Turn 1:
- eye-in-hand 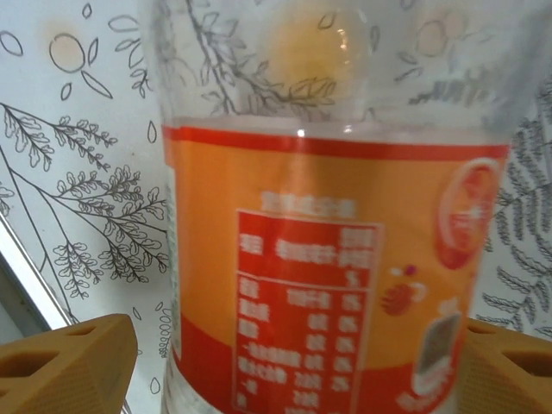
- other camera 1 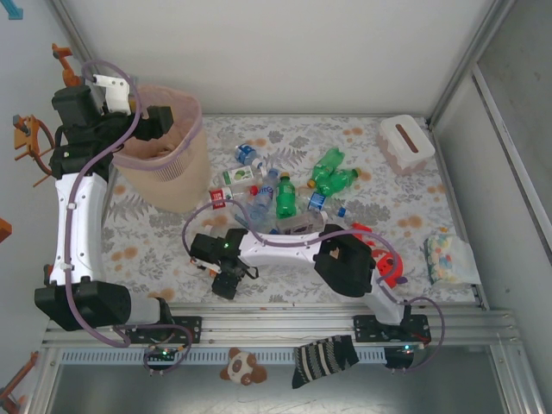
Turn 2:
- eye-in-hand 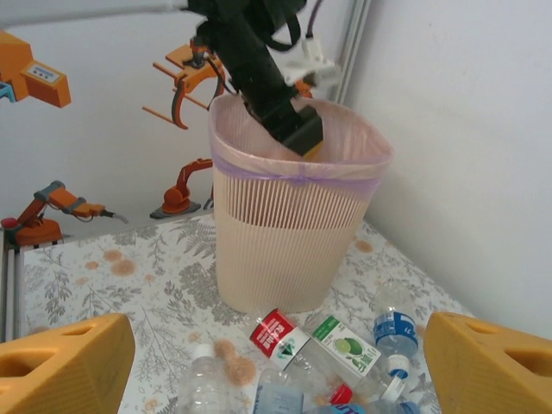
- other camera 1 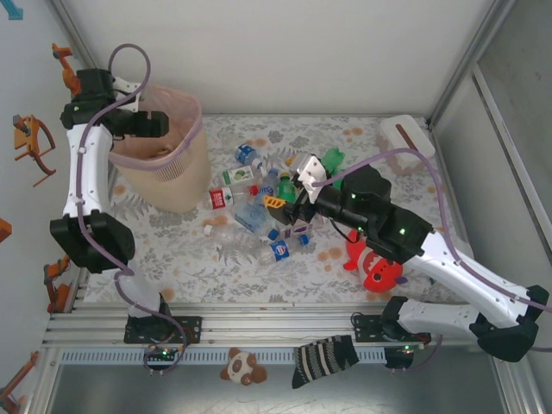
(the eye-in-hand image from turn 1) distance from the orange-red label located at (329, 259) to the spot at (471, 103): 70 mm
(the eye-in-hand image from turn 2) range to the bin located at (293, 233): 454 mm
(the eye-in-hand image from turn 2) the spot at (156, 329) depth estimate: 521 mm
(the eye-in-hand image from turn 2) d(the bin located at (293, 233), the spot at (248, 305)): 172 mm
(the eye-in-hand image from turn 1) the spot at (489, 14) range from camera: 85 mm
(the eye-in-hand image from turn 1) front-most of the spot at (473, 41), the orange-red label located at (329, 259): The orange-red label located at (329, 259)
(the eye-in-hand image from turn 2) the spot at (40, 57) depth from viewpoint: 525 mm
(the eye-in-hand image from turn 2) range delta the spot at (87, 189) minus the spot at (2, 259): 101 mm
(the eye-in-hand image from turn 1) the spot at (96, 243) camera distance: 102 mm
